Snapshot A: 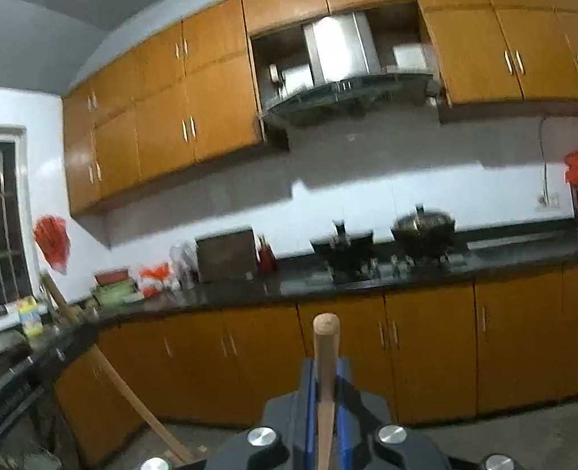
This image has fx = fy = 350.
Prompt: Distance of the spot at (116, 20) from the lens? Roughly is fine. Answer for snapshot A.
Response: Maybe 1.9 m.

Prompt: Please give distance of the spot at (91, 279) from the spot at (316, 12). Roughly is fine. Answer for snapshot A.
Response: My estimate is 2.3 m.

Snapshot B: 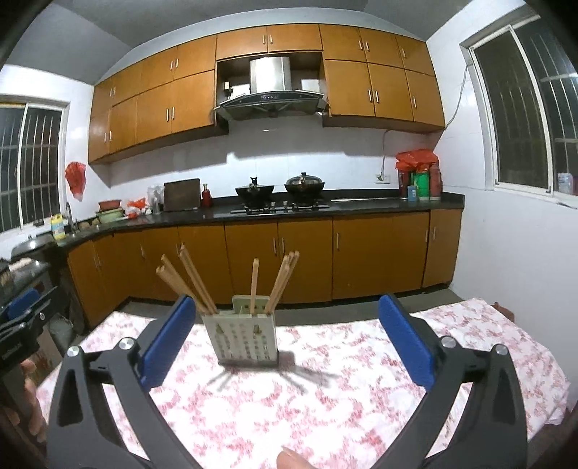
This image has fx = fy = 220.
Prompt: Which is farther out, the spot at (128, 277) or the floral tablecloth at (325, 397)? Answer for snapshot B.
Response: It's the spot at (128, 277).

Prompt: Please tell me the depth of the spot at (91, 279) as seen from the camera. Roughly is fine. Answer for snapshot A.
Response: Looks like 2.3 m.

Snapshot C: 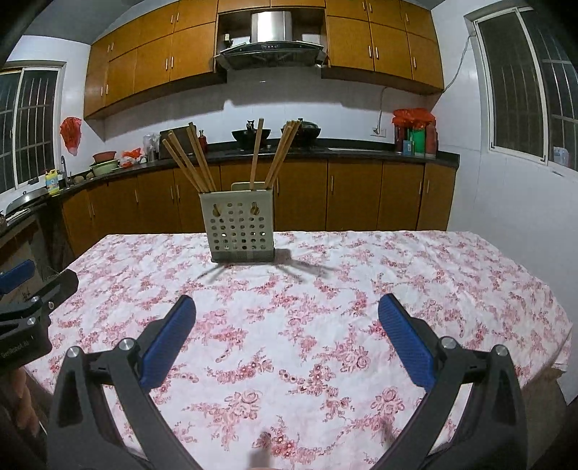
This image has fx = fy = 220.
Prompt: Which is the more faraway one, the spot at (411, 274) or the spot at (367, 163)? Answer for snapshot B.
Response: The spot at (367, 163) lies farther out.

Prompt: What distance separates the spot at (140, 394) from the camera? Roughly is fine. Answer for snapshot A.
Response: Its depth is about 1.8 m.

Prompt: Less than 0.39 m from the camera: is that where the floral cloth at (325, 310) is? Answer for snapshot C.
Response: Yes.

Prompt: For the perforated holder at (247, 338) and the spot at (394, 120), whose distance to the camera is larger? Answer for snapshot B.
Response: The spot at (394, 120) is further away.

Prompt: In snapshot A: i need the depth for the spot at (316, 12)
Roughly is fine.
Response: About 1.5 m.

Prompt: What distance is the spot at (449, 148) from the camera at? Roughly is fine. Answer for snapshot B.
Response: 1.5 m.

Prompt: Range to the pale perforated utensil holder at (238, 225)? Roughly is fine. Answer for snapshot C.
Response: Roughly 0.4 m.

